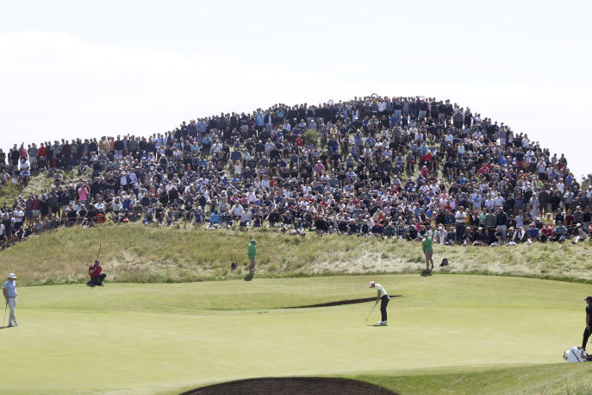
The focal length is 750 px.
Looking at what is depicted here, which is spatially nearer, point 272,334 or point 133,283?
point 272,334

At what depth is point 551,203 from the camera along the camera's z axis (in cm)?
4376

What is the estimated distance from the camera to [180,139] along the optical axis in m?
62.7

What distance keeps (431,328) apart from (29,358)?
12.8 metres

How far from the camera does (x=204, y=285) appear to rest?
4050 cm

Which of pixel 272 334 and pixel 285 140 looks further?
pixel 285 140

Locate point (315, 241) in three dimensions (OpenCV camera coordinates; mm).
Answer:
(1229, 2743, 46287)

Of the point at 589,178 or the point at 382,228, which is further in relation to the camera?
the point at 589,178

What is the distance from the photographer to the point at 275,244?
4684cm

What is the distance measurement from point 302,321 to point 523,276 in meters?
14.4

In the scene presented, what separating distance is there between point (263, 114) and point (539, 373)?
160 feet

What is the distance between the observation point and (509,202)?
43938mm

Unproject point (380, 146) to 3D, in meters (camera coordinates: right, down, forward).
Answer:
(6.31, -3.82, 56.03)

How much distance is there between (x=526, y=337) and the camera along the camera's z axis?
2280 centimetres

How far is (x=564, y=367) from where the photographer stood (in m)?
16.1

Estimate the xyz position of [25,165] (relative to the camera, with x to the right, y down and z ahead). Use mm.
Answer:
(-21746, -2583, 60996)

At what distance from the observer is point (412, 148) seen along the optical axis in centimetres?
5722

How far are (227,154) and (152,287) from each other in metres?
22.1

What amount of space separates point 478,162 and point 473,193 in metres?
9.22

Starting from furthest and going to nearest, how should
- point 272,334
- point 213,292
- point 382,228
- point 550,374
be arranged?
point 382,228 → point 213,292 → point 272,334 → point 550,374

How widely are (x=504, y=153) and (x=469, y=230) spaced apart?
537 inches

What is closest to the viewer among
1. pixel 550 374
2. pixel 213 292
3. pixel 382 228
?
pixel 550 374

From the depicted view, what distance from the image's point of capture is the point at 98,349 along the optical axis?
21.9 meters
